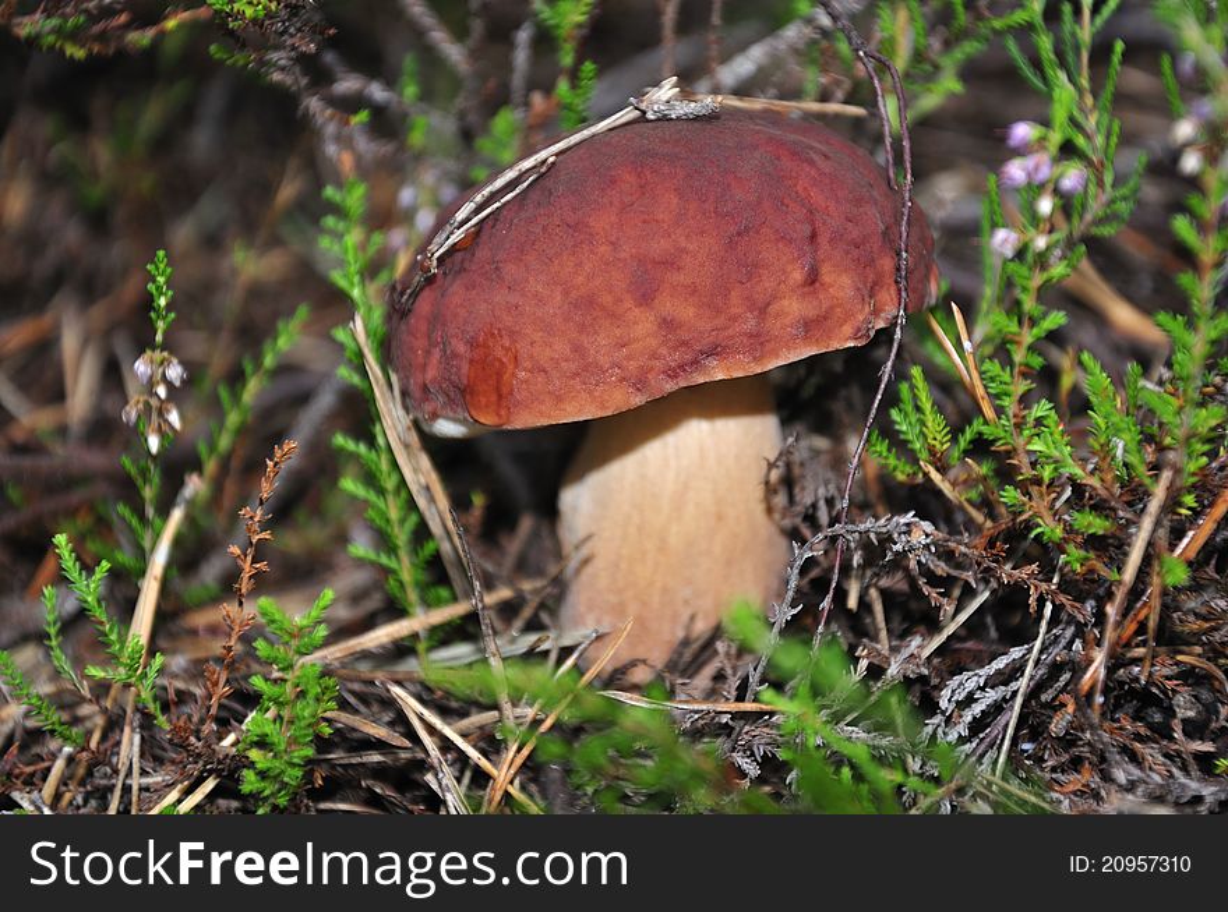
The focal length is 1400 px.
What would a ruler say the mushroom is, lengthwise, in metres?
0.071 m

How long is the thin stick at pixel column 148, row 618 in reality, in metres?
0.052 m

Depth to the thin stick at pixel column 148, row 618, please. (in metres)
0.206 m

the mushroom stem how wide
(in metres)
0.036 m

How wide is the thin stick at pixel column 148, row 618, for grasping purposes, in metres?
0.003 m

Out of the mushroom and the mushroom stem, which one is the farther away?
The mushroom stem

